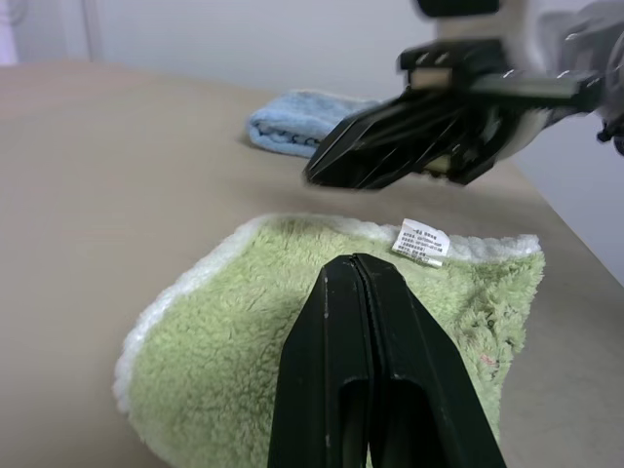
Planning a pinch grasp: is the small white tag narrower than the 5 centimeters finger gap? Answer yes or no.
Yes.

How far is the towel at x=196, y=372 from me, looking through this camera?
Approx. 11.1 centimeters.

